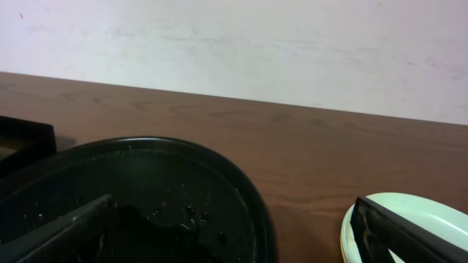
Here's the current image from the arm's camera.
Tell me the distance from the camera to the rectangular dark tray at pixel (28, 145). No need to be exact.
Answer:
33 cm.
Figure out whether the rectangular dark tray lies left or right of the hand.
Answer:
Left.
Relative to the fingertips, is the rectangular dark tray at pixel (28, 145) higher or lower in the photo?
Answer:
Higher.
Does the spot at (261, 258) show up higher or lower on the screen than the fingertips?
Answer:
Lower.
